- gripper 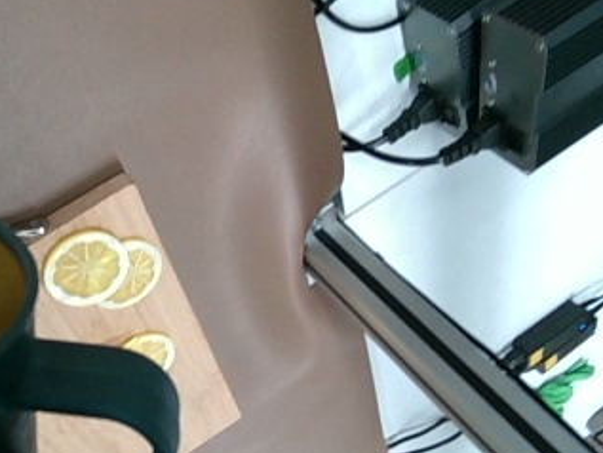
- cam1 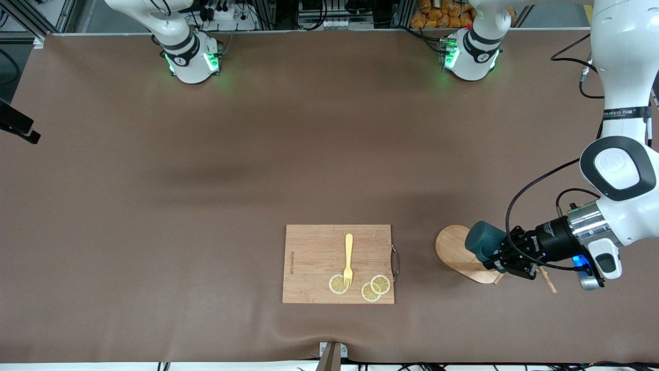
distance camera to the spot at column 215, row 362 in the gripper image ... 63.9 centimeters
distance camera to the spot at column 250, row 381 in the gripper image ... 69.1 centimeters
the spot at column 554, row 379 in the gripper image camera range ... 122.6 centimeters
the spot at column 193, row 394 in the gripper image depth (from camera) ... 63.9 centimeters
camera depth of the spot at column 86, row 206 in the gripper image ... 45.6 centimeters
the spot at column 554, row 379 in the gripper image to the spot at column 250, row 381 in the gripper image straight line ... 70.4 centimeters
